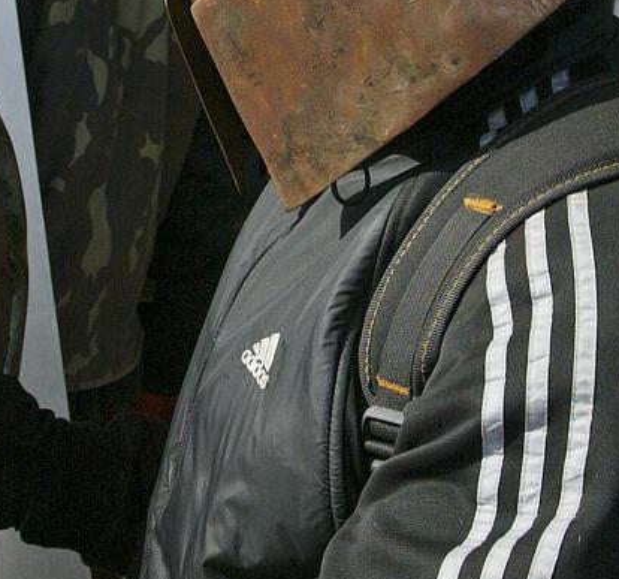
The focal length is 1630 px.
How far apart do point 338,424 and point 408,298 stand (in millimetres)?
97

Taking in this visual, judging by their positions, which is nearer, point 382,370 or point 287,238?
point 382,370

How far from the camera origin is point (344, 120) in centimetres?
116

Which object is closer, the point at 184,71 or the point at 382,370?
the point at 382,370

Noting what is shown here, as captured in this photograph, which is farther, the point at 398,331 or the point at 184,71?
the point at 184,71

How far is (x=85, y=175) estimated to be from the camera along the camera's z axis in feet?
7.93

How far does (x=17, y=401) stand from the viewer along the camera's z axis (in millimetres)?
1557

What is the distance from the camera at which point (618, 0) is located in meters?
3.53

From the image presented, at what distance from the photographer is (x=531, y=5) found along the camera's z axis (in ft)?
3.67

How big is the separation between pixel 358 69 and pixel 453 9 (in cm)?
8

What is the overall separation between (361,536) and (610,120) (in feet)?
1.04

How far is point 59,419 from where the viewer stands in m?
1.60

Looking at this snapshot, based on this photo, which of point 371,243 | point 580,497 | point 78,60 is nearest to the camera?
point 580,497

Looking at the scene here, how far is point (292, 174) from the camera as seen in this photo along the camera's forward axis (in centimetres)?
119

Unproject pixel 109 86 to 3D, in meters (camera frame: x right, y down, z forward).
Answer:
(-0.30, -0.31, 2.44)

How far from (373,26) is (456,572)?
0.40 meters

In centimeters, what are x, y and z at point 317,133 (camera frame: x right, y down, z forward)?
(1, -11, 118)

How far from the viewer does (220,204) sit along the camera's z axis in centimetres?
289

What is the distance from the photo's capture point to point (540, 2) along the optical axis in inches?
44.1

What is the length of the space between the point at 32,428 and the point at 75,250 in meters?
0.91

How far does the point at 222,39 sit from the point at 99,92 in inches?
48.4

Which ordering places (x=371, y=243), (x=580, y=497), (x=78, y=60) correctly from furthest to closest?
(x=78, y=60), (x=371, y=243), (x=580, y=497)

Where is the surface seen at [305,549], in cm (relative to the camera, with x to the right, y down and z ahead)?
(0, 17, 110)
